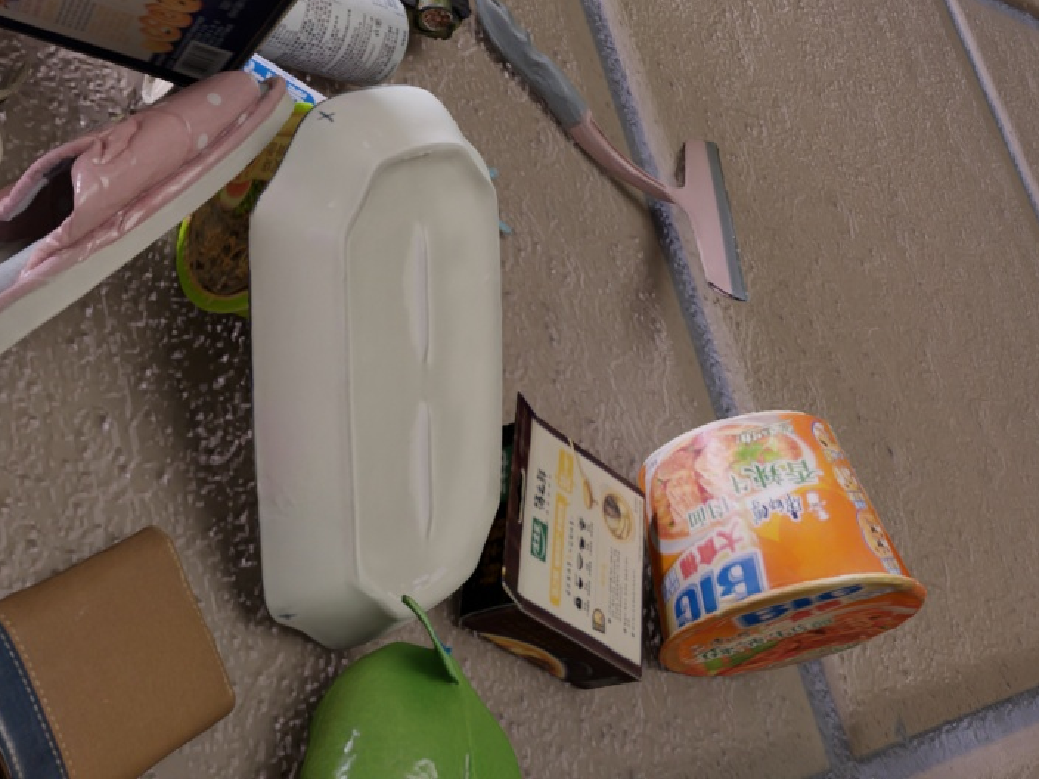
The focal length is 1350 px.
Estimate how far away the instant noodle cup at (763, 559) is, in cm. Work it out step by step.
Opposite edges: (653, 590), (926, 590)
Physical size ~ 15.9 cm
Size in the image = 926 - 653 = 273 px
Depth = focal length * physical size / size in the image = 1350 * 15.9 / 273 = 78.6 cm
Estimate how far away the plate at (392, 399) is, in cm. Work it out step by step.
Opposite edges: (374, 86), (374, 637)
Physical size ~ 25.2 cm
Size in the image = 637 - 86 = 551 px
Depth = focal length * physical size / size in the image = 1350 * 25.2 / 551 = 61.7 cm
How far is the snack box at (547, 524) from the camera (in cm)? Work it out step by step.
Opposite edges: (523, 394), (523, 658)
Physical size ~ 14.1 cm
Size in the image = 658 - 394 = 264 px
Depth = focal length * physical size / size in the image = 1350 * 14.1 / 264 = 72.1 cm
